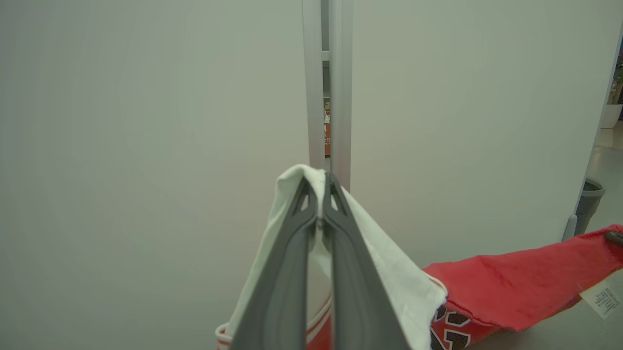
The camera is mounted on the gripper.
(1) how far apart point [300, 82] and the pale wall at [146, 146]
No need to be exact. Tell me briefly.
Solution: Roughly 25 cm.
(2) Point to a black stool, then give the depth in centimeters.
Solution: I'd need a view that shows the black stool, and this one doesn't.
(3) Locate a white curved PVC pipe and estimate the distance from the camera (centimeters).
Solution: I can't tell, because I don't see any white curved PVC pipe.
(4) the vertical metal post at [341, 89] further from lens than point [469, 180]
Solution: No
